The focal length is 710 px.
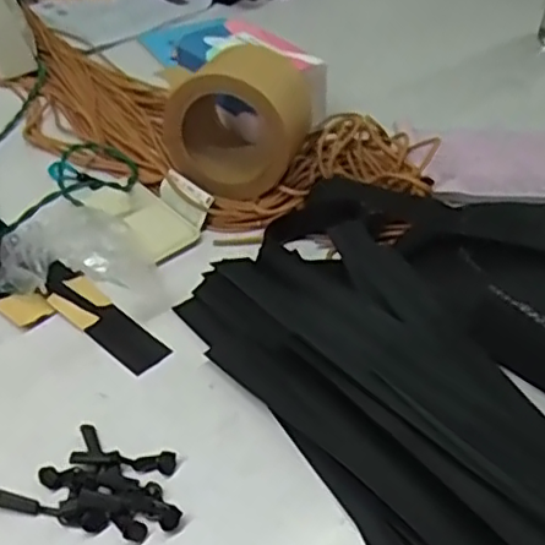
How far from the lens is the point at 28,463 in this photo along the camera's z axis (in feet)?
1.397

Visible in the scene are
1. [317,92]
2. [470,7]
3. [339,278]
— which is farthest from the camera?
[470,7]

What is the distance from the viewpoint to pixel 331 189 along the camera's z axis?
569 mm

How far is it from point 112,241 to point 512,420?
0.993 ft

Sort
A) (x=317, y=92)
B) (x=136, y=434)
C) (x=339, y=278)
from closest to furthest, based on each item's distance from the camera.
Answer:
(x=136, y=434) → (x=339, y=278) → (x=317, y=92)

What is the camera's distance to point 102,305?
0.519 meters

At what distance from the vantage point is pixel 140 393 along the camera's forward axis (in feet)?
1.527

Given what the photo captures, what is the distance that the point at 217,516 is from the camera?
403mm

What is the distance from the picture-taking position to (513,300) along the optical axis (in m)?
0.461

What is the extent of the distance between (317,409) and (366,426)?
0.033 m

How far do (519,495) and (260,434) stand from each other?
161 mm

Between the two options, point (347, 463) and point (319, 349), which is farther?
point (319, 349)

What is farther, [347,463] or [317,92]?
[317,92]

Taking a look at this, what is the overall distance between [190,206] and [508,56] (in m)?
0.493

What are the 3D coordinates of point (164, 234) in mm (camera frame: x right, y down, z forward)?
(-86, -30, 581)

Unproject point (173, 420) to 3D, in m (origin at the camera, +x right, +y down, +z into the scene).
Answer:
(-0.062, 0.094, 0.448)

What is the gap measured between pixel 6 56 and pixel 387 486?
0.564m

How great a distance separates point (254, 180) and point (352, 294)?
14.6cm

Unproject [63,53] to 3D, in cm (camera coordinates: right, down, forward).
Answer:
(-21.6, -22.6, 76.5)

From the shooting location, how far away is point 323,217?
0.564 meters

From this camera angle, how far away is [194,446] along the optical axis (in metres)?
0.435

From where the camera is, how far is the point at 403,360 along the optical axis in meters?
0.464

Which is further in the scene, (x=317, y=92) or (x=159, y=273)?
(x=317, y=92)
